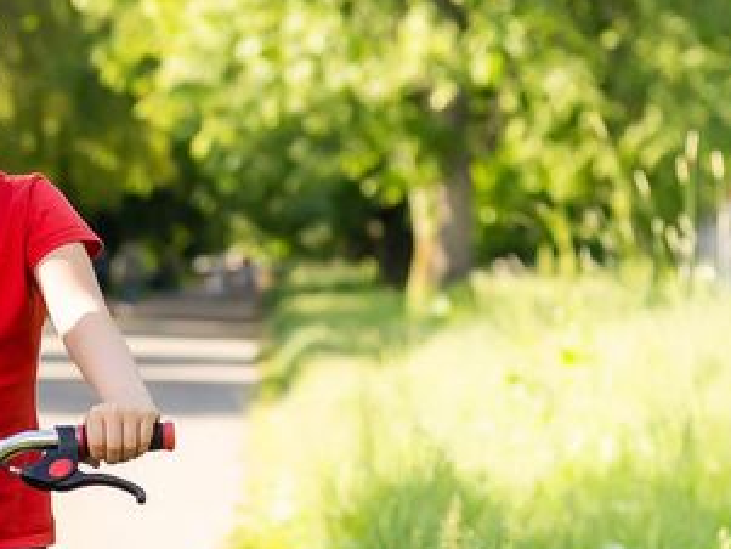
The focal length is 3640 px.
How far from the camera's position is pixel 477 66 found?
1432 inches

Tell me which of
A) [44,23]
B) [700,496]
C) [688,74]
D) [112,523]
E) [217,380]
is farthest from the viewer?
[44,23]

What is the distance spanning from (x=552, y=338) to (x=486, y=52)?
20.1 meters

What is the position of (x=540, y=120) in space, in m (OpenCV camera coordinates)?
(1.80, -1.59, 37.89)

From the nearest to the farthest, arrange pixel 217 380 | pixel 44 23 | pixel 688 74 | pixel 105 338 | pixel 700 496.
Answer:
1. pixel 105 338
2. pixel 700 496
3. pixel 217 380
4. pixel 688 74
5. pixel 44 23

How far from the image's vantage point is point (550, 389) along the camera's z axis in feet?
47.9

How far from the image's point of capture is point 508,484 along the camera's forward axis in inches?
464

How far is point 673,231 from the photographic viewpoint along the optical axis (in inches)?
643

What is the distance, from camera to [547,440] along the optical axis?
13.3 metres

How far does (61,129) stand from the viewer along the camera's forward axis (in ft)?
189

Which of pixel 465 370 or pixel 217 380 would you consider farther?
pixel 217 380

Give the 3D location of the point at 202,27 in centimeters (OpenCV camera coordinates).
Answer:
(-167, -254, 3759)

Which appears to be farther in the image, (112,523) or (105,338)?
(112,523)

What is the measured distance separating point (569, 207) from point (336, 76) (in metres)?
16.7

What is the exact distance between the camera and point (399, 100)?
38.9 m

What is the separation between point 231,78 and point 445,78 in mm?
2687

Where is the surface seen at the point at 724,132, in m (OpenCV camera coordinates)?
(3.89, -1.54, 39.98)

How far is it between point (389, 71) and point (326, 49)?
26.4 inches

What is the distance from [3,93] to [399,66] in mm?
20791

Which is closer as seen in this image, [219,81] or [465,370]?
[465,370]

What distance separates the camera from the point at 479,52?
3645 centimetres

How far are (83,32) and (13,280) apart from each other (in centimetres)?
5291

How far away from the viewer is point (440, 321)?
32.2 metres
